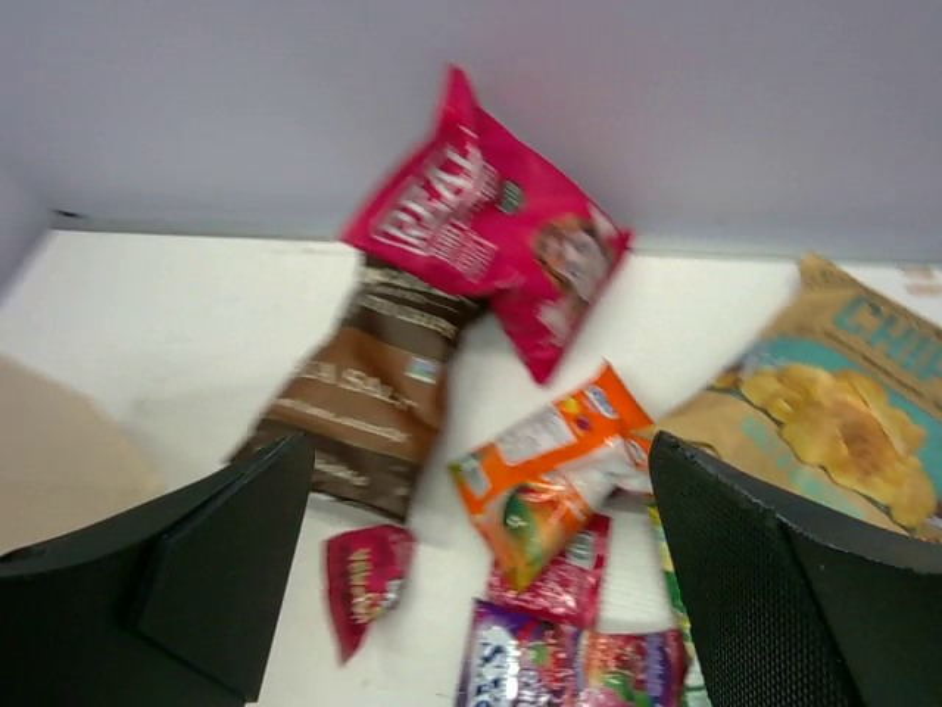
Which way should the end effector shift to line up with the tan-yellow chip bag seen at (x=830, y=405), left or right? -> It's right for the tan-yellow chip bag seen at (x=830, y=405).
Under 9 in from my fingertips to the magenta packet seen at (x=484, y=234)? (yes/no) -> No
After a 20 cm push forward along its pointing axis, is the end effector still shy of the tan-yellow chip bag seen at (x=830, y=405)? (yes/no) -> No
